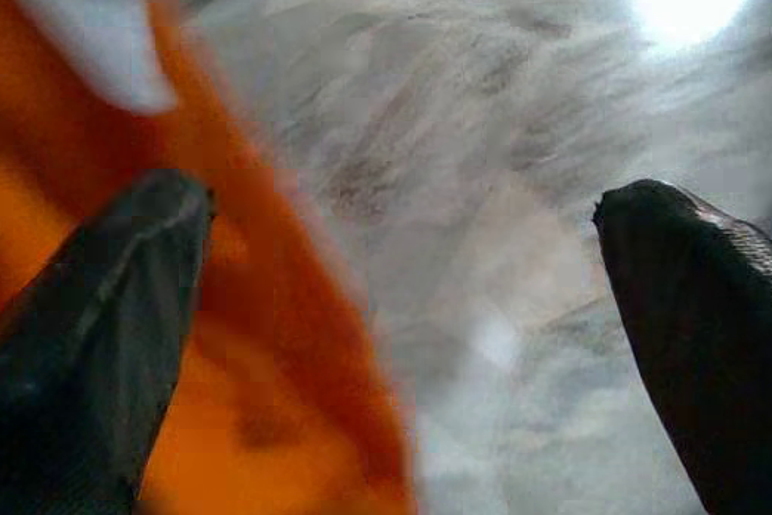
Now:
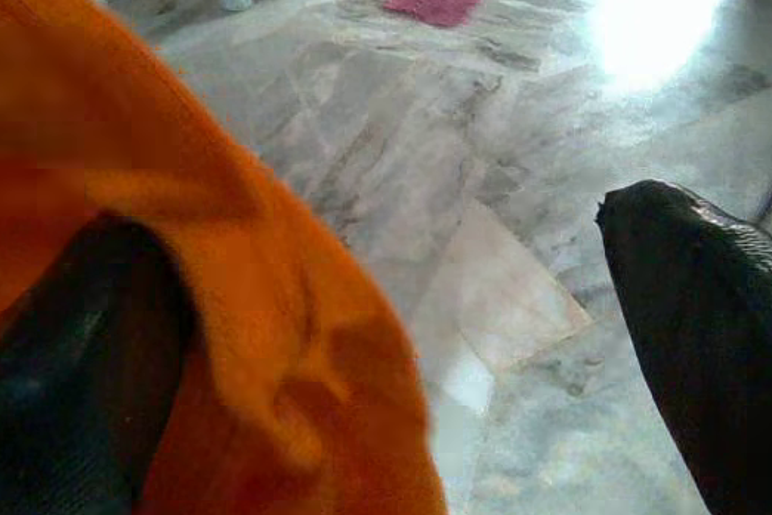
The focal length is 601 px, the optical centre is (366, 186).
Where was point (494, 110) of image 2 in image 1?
[525, 78]
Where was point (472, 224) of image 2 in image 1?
[502, 190]
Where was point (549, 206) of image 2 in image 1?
[578, 173]
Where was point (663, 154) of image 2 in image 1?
[697, 121]
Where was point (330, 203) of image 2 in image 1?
[364, 169]
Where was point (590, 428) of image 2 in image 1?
[615, 386]
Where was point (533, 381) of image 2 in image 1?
[559, 341]
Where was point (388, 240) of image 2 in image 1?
[418, 205]
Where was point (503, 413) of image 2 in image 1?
[530, 371]
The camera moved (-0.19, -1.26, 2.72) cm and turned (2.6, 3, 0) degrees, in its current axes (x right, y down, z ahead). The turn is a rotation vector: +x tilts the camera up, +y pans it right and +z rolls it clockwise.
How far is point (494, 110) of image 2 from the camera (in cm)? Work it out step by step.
Match in image 1: (525, 78)
Lens distortion: small
Corrected for the turn = (525, 78) rotated by (-2.6, -3, 0) degrees = (491, 107)
Parallax in x = 491 - 494 = -3 px, too small to triangulate
Depth by eye ≈ 140.9 cm
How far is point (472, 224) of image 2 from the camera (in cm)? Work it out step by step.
Match in image 1: (502, 190)
Lens distortion: small
Corrected for the turn = (502, 190) rotated by (-2.6, -3, 0) degrees = (469, 217)
Parallax in y = 217 - 224 = -7 px, too small to triangulate
Depth by eye ≈ 115.7 cm
